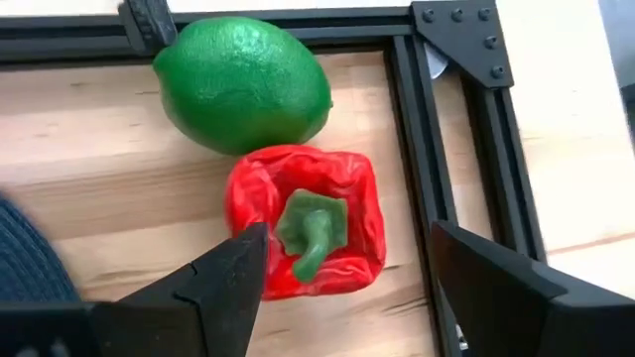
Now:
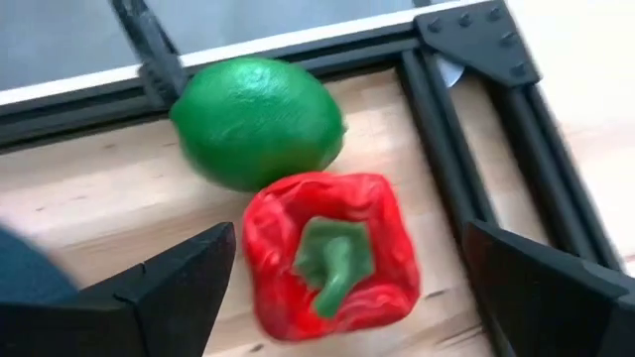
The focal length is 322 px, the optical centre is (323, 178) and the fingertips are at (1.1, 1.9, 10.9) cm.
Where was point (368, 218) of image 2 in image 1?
[348, 196]
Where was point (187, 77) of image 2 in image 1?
[174, 25]
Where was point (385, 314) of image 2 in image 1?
[351, 282]
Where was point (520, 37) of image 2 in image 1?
[502, 42]
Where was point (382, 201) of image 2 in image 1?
[363, 181]
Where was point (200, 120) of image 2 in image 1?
[190, 76]
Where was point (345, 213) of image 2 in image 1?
[329, 189]
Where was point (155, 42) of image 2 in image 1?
out of view
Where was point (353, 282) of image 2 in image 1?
[329, 251]
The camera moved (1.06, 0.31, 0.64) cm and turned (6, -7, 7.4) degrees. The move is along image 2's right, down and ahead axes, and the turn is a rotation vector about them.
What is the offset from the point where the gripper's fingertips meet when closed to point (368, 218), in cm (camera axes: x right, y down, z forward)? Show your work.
Match in image 1: (348, 196)
Lens distortion: small
Without the rotation = (348, 196) rotated by (-6, 7, -7.4) degrees = (393, 225)
Shift in x = 393 - 368 = 25 px
Pixels from centre = 393 - 323 = 70 px
Depth = (focal length · move right - pixels from centre · move ahead) / shift = (322 · 1.06 - 70 · 0.64) / 25 = (341.32 - 44.8) / 25 = 296.52 / 25 = 11.9 cm
Right of the camera = (x - centre x) · depth / focal length = (368 - 323) · 11.9 / 322 = 1.7 cm
Down from the camera = (y - centre y) · depth / focal length = (218 - 178) · 11.9 / 322 = 1.5 cm
From the fingertips = (right, down, depth) - fingertips = (1.7, 1.5, 11.9) - (1.1, 1.9, 10.9) = (0.6, -0.4, 1.0) cm
Is that point where the fingertips would close? maybe
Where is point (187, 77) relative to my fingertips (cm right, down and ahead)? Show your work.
Match in image 1: (174, 25)
Lens distortion: small
Without the rotation = (174, 25) rotated by (-6, 7, -7.4) degrees = (210, 87)
Shift in x = 210 - 187 = 23 px
Pixels from centre = 210 - 323 = -113 px
Depth = (focal length · move right - pixels from centre · move ahead) / shift = (322 · 1.06 - (-113) · 0.64) / 23 = (341.32 - (-72.32)) / 23 = 413.64 / 23 = 18.0 cm
Right of the camera = (x - centre x) · depth / focal length = (187 - 323) · 18.0 / 322 = -7.6 cm
Down from the camera = (y - centre y) · depth / focal length = (77 - 178) · 18.0 / 322 = -5.6 cm
From the fingertips = (right, down, depth) - fingertips = (-7.6, -5.6, 18.0) - (1.1, 1.9, 10.9) = (-8.7, -7.5, 7.1) cm
Is that point where the fingertips would close? no
